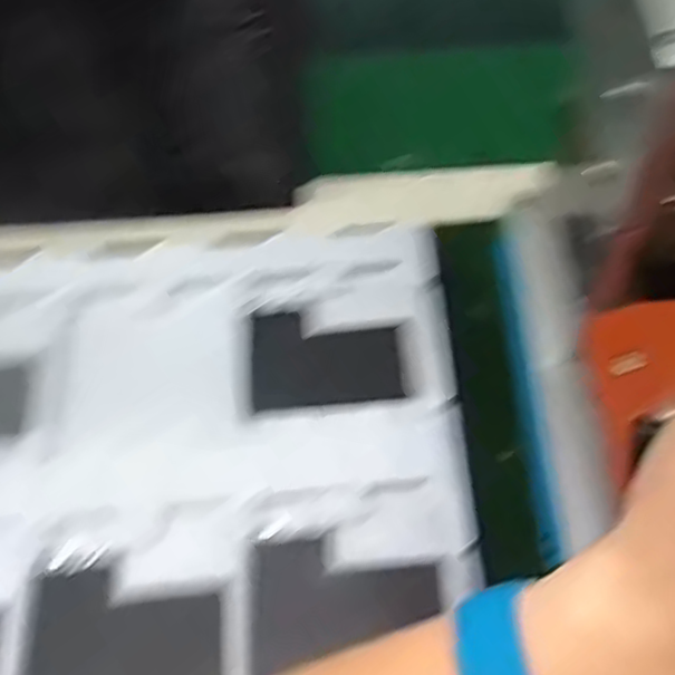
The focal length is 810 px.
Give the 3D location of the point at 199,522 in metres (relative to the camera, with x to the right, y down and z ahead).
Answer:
(-0.065, 0.088, 0.402)

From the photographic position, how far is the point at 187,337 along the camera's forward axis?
44.9 cm

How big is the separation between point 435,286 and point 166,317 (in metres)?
0.149

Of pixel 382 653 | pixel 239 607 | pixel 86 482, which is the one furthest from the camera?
pixel 86 482

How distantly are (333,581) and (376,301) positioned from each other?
5.91 inches

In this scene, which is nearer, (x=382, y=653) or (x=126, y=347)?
(x=382, y=653)

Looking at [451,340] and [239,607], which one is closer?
[239,607]

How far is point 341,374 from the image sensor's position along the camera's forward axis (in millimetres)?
438

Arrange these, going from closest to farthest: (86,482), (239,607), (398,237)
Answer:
(239,607) < (86,482) < (398,237)

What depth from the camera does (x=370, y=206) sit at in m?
0.483

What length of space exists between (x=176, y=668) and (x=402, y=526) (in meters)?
0.166

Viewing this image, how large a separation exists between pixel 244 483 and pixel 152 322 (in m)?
0.106

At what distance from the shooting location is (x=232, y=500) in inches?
16.01

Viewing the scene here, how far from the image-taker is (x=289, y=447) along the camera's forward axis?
16.54 inches

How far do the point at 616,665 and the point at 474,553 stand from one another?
7.11 inches

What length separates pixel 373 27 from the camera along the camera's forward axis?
580 mm

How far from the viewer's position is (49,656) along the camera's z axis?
444 millimetres

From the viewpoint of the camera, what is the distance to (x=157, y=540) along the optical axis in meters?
0.400

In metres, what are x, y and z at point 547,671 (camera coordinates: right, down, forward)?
(0.055, 0.087, 0.213)

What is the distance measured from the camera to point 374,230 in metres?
0.472

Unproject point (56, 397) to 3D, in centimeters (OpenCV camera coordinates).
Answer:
(-14.5, 3.1, 43.7)

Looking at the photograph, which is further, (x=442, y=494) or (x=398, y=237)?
(x=398, y=237)

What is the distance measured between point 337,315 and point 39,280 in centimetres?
16.8
